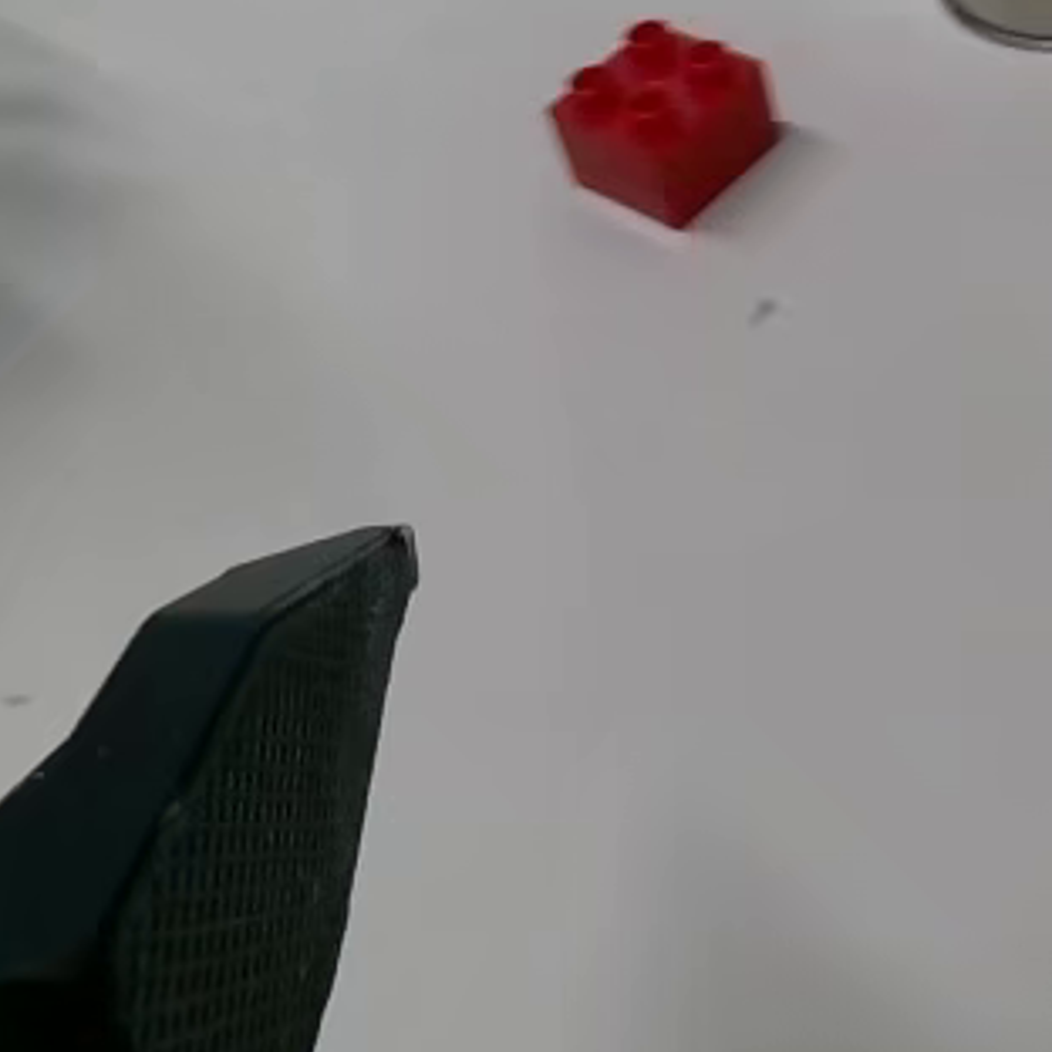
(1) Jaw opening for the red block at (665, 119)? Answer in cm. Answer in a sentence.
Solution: The red block at (665, 119) has a width of 3.9 cm.
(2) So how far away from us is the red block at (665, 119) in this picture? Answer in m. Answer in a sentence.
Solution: The range from the camera to the red block at (665, 119) is 0.243 m.
